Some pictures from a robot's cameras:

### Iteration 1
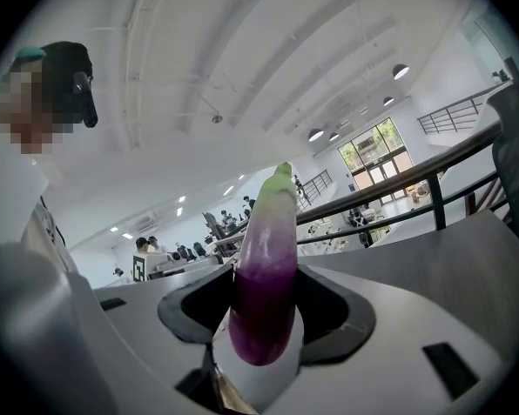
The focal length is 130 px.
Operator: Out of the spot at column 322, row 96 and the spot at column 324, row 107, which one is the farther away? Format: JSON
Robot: {"estimate": "spot at column 324, row 107"}

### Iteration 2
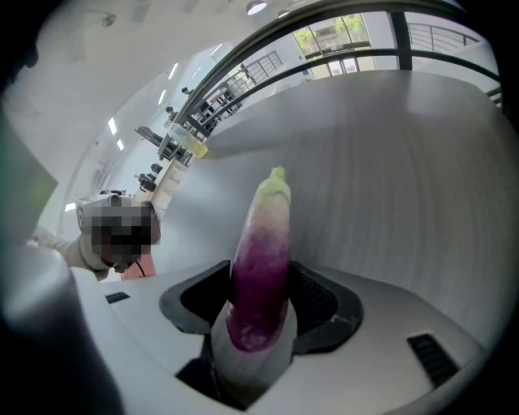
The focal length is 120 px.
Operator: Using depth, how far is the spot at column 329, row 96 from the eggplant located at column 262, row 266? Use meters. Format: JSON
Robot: {"estimate_m": 0.37}
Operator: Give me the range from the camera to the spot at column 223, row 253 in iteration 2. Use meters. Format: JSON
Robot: {"estimate_m": 0.19}
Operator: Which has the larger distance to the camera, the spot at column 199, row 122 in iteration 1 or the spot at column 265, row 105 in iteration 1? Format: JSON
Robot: {"estimate": "spot at column 265, row 105 in iteration 1"}
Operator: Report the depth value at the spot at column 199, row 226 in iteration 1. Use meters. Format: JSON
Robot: {"estimate_m": 6.58}
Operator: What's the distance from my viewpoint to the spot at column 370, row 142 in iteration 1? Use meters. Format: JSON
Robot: {"estimate_m": 5.02}
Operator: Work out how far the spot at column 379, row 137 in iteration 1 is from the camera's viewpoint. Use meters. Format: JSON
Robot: {"estimate_m": 4.62}
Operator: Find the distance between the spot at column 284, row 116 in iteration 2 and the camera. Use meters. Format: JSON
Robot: {"estimate_m": 0.28}
